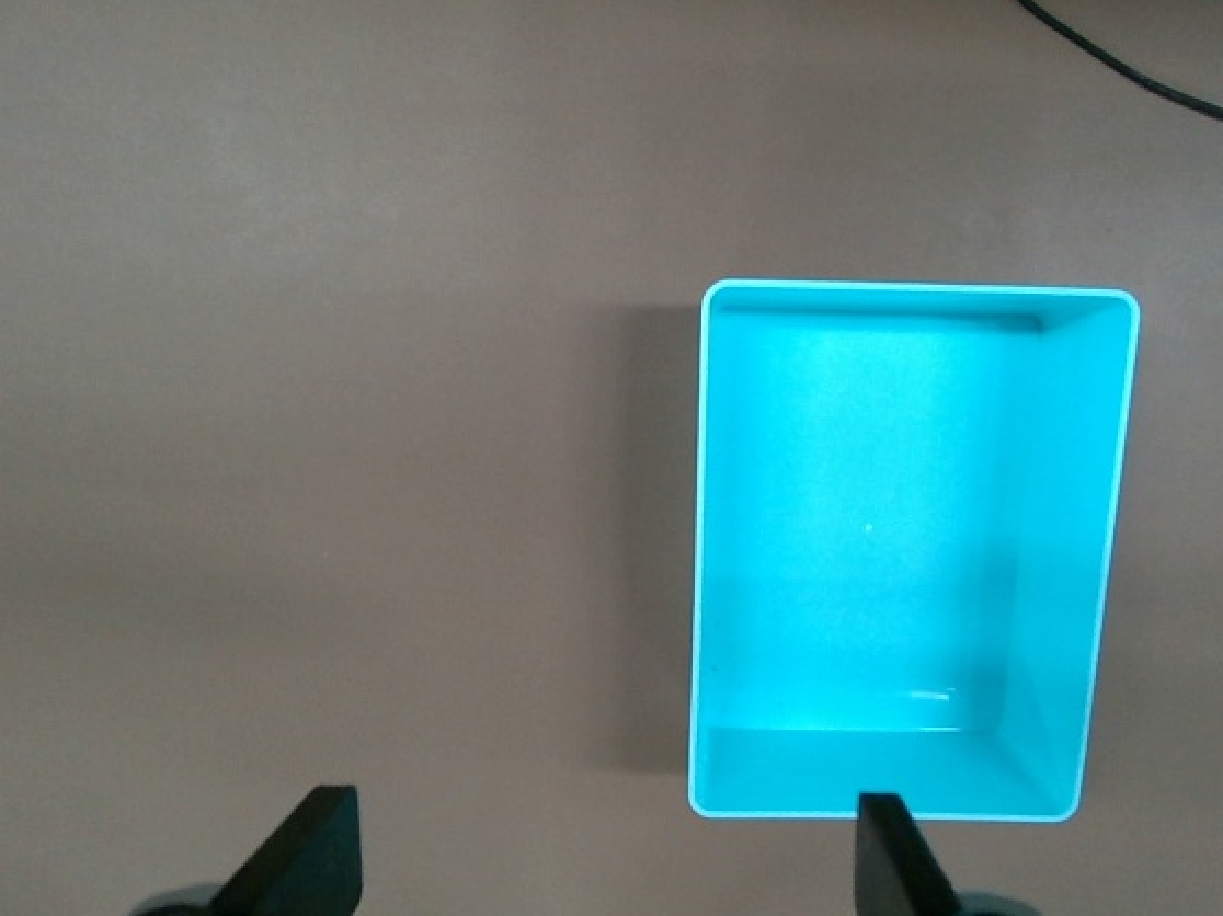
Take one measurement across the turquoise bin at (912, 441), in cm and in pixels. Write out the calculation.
Real size ~ 25.3 cm
Edges: (697, 546), (1109, 558)
Apparent size = sqrt((1109 - 697)**2 + (558 - 546)**2) = 412 px
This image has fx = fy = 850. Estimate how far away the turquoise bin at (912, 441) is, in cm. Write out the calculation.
Depth = focal length * real size / apparent size = 850 * 25.3 / 412 = 52.2 cm
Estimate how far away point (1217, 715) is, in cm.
60.9
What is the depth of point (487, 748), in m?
0.610
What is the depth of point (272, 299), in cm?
55.1
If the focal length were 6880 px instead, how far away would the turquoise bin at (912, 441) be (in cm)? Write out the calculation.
Depth = focal length * real size / apparent size = 6880 * 25.3 / 412 = 422.5 cm
